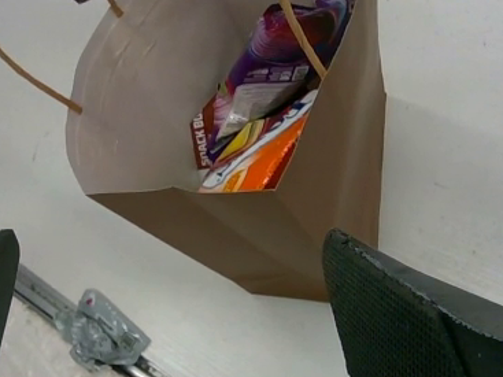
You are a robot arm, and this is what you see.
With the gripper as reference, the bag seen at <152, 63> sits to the left.
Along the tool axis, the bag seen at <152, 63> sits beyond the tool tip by 212mm.
